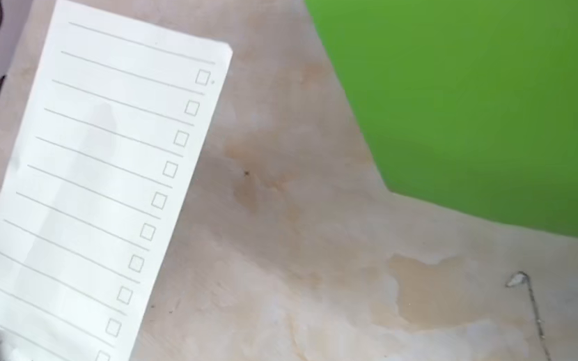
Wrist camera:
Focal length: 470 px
pixel [537, 265] depth from viewpoint:
19 cm
pixel [437, 18] distance from viewpoint:
11 cm
distance from camera to pixel [40, 228]:
15 cm
